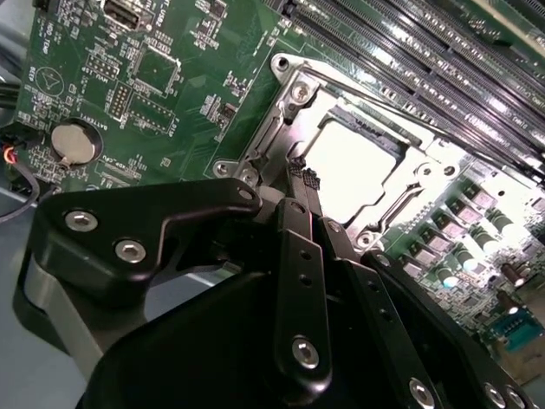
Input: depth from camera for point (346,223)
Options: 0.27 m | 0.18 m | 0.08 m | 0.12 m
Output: 0.18 m
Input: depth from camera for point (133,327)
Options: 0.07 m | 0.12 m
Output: 0.07 m
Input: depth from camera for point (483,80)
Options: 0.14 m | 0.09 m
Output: 0.14 m
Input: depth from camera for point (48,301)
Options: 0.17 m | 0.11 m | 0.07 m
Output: 0.07 m
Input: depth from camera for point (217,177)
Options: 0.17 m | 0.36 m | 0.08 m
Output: 0.17 m
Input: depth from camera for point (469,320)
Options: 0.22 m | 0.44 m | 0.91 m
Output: 0.22 m
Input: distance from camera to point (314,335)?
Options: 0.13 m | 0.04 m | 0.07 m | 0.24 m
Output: 0.07 m
